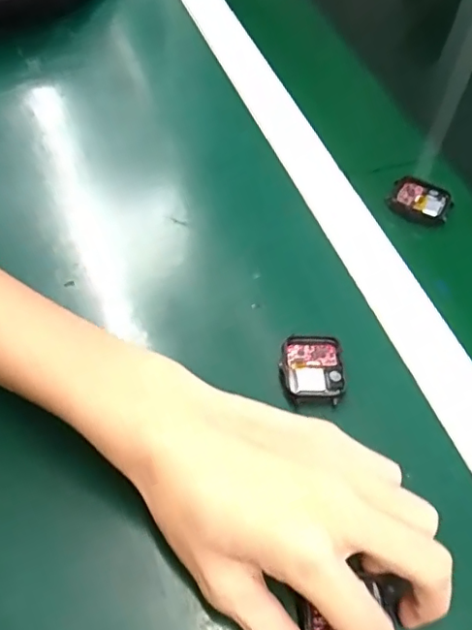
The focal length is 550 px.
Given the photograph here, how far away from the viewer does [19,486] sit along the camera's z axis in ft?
0.938

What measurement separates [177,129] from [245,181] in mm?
102

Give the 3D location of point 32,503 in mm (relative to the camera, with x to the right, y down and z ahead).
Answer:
(-106, 98, 283)

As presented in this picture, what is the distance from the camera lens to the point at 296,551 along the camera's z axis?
20.9 cm

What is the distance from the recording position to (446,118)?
37.13 inches

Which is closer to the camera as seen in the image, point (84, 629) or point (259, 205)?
point (84, 629)

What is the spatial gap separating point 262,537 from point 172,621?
81mm

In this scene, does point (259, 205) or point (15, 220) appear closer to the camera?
point (15, 220)

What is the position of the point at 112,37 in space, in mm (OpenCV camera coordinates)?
(-112, -253, 544)

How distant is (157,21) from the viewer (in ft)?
1.870

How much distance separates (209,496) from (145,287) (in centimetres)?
49.4

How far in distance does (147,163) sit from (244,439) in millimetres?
436

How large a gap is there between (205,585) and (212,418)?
7.3 centimetres

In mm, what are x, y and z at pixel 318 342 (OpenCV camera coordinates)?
(52, 18, 344)

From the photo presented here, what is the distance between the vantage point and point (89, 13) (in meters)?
0.589

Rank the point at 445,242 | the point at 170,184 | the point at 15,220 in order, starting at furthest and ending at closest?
the point at 445,242 → the point at 170,184 → the point at 15,220

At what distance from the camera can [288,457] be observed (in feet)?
0.777

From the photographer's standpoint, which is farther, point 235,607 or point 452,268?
point 452,268

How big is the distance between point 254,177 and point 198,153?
0.240 ft

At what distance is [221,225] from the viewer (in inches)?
26.84

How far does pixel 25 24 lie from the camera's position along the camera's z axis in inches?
21.82

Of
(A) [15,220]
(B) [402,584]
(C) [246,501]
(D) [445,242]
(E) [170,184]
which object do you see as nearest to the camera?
(C) [246,501]

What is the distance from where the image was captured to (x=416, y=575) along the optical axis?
0.218m
